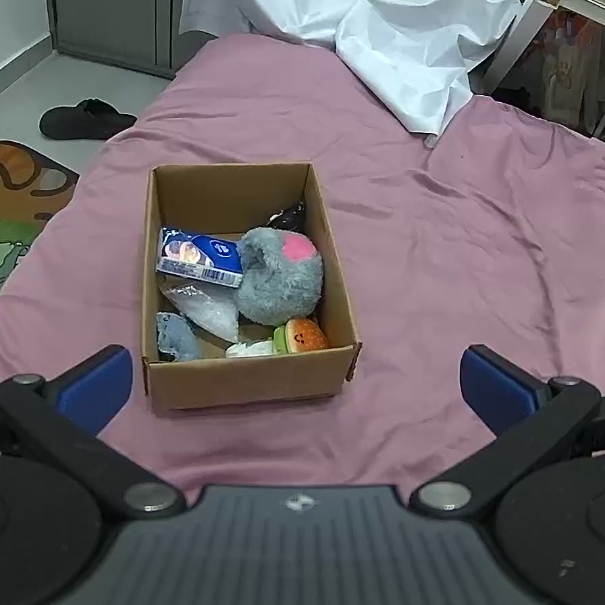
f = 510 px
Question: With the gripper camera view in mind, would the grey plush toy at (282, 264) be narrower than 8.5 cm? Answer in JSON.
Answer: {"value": true}

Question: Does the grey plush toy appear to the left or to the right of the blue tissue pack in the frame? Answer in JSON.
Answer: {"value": "right"}

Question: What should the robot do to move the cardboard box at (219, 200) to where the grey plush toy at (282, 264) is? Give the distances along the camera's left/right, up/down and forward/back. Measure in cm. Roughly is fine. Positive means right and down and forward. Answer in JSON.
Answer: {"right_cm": 6, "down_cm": 6, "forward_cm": -9}

